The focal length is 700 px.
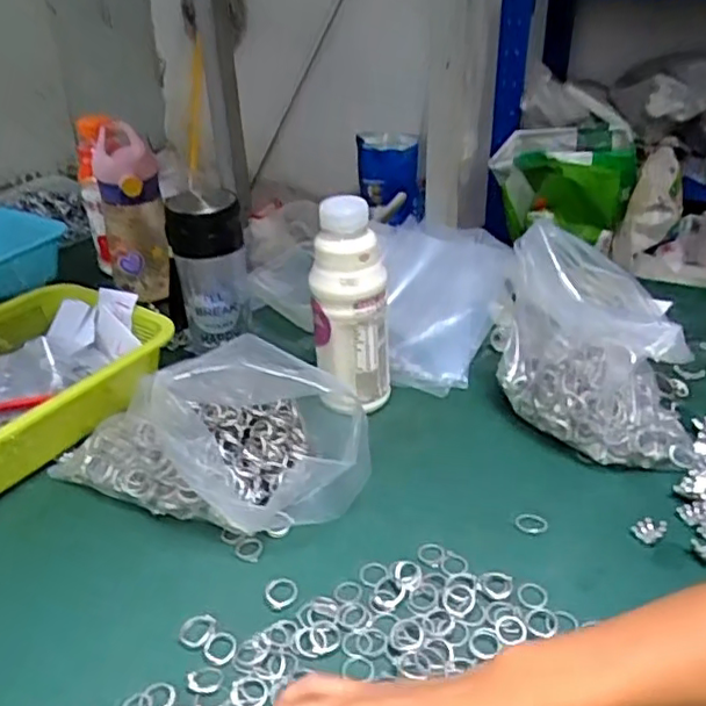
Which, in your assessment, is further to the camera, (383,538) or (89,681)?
(383,538)

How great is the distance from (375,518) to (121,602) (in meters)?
0.185

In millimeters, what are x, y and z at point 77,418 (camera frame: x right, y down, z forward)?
(-238, 57, 604)

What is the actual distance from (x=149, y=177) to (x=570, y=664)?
650 millimetres

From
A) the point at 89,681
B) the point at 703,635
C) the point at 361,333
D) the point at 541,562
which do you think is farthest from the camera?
the point at 361,333

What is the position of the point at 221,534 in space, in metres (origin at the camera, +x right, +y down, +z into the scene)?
(-0.099, 0.136, 0.526)

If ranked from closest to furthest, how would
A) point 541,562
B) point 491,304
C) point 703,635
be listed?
point 703,635, point 541,562, point 491,304

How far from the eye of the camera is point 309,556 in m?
0.497

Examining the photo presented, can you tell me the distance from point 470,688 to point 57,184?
117.5 centimetres

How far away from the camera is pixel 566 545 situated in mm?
503

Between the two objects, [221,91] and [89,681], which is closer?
[89,681]

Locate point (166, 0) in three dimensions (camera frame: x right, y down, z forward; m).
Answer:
(-0.556, -1.051, 2.088)

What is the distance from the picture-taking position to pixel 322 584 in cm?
48.3

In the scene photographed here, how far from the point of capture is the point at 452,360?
28.38 inches

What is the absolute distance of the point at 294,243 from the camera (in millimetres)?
947

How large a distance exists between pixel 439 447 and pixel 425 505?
7.6cm

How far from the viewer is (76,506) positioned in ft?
1.808

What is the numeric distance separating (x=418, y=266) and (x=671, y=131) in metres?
1.257

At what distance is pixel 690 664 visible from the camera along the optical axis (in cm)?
33.1

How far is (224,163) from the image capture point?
1056mm

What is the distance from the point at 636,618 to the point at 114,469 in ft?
1.308

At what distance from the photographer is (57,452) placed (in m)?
0.598

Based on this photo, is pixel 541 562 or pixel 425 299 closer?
pixel 541 562
